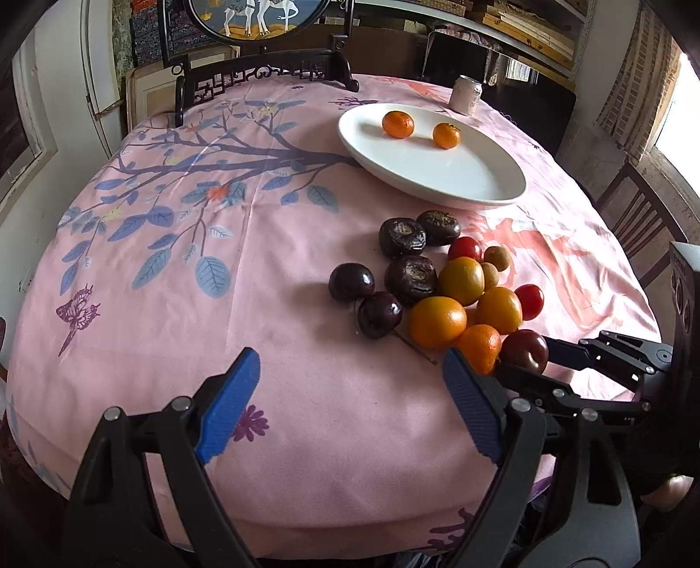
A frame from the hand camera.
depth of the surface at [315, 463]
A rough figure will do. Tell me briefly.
5 in.
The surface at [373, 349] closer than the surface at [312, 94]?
yes
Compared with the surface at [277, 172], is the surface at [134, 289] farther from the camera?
no
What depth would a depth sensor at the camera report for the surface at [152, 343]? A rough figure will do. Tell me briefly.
6 in from the camera.
